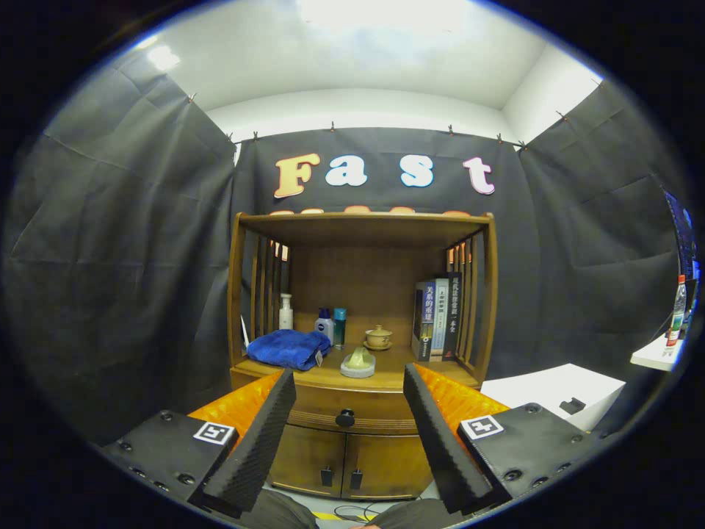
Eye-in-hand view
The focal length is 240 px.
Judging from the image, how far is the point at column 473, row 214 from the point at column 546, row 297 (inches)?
About 30.5 inches.
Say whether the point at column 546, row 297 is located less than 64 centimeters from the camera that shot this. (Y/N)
N
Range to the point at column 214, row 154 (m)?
1.253 meters.
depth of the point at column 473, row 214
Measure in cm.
It's roughly 134.4 centimeters from the lens.
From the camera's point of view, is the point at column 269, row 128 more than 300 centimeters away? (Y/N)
N
